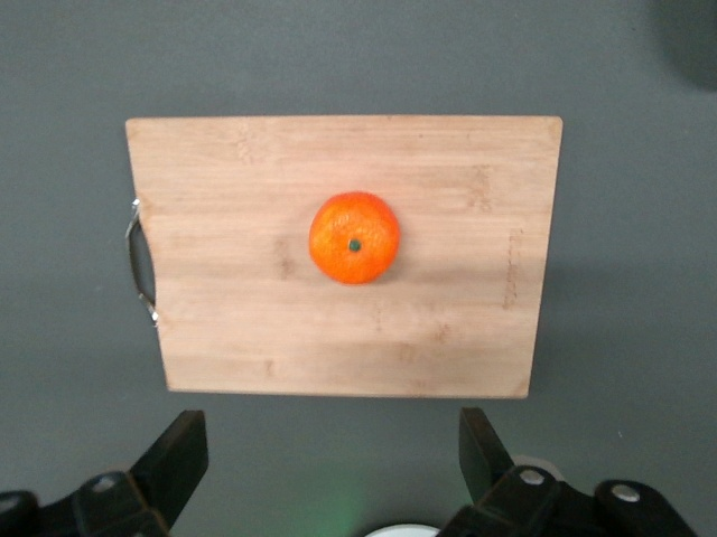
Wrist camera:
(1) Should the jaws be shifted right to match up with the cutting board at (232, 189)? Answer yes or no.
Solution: no
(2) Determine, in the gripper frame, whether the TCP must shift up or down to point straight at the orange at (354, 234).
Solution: For pointing at the orange at (354, 234), the required vertical shift in the gripper's frame is up.
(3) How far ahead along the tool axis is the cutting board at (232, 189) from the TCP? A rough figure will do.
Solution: The approach depth from the fingertips to the cutting board at (232, 189) is about 19 cm.
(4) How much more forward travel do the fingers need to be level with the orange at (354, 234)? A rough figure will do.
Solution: Ignoring sideways offset, the orange at (354, 234) is ahead of the fingertips along the approach axis by 14 cm.
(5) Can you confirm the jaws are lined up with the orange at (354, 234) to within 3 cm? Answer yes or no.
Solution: no
